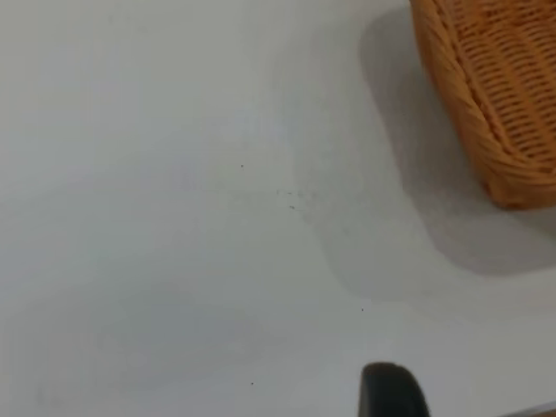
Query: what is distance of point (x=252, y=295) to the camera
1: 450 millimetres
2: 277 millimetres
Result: 1
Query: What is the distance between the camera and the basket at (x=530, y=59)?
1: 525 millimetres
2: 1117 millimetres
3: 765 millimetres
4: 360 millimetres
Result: 1
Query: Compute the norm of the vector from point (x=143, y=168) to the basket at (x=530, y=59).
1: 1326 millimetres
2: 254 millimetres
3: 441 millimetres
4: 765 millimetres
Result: 2
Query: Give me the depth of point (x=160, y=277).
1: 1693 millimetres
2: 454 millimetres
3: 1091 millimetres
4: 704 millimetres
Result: 2
